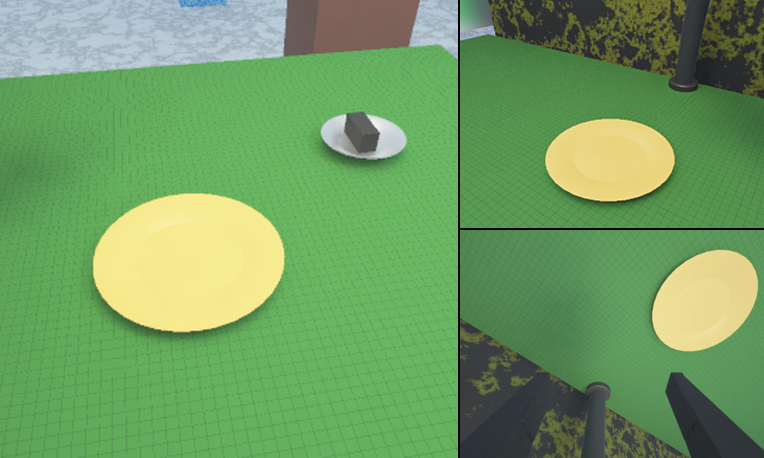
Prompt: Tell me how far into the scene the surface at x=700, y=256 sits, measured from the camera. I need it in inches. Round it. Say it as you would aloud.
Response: Twelve inches.

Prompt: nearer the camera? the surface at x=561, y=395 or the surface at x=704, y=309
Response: The surface at x=704, y=309.

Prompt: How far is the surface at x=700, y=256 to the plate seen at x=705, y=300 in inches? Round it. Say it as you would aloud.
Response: Four inches.

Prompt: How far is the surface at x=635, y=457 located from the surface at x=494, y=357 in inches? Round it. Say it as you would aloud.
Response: Twenty-five inches.

